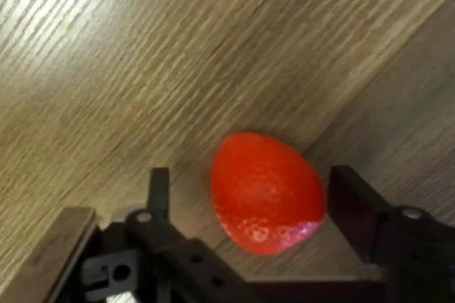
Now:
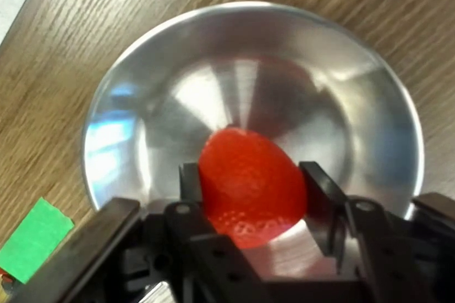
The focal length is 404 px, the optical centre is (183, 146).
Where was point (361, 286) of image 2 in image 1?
on the gripper
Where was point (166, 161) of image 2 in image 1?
out of view
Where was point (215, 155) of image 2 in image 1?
moved
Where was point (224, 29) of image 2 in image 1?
out of view
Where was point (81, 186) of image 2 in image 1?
out of view
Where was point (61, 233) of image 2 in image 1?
out of view
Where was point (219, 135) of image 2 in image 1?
moved
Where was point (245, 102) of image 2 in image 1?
out of view
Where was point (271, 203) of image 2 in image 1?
moved
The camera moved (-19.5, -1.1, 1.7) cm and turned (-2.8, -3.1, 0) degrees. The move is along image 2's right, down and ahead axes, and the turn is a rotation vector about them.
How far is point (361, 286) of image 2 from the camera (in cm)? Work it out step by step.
Match in image 1: it moves with the camera, so can't triangulate
Depth by eye ~ 9.6 cm
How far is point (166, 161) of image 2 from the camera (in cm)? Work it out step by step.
Match in image 1: out of view, so can't triangulate
Depth by eye ~ 19.7 cm
